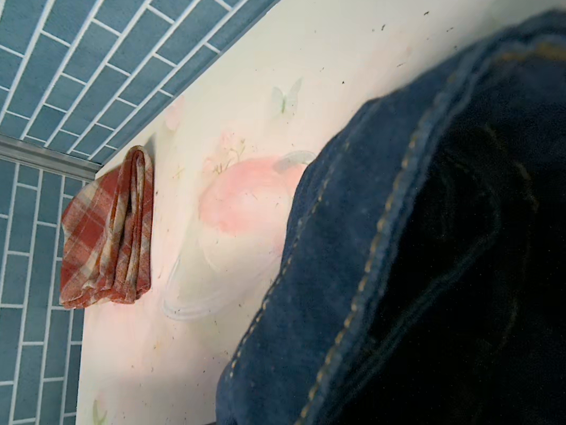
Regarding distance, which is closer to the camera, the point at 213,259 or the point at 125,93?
the point at 213,259

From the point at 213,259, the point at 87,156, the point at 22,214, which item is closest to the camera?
the point at 213,259

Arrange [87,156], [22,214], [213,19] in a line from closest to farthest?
[213,19] < [22,214] < [87,156]

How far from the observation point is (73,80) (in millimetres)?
546

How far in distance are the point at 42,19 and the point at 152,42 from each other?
13.1 cm

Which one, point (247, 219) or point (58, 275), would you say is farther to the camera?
point (58, 275)

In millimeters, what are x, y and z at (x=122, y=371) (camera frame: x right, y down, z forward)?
(-240, 223, 505)

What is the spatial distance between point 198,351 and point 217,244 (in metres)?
0.115

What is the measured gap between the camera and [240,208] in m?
0.387

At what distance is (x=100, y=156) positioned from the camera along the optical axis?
2.472 ft

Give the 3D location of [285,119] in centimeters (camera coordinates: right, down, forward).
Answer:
(0.2, -8.4, 36.6)

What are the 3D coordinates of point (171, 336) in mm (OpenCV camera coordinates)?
(-141, 148, 432)

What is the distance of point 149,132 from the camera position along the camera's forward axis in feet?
1.912

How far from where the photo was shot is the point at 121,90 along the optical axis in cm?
57.7

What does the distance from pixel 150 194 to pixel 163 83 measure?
168 mm

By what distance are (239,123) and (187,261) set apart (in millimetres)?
168

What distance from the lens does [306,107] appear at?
0.349 meters

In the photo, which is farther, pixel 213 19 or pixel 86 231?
pixel 86 231

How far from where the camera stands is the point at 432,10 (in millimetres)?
282

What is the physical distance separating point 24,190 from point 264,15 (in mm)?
575

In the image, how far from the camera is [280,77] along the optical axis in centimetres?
38.4

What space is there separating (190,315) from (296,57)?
288 mm

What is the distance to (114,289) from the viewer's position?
48.6 cm
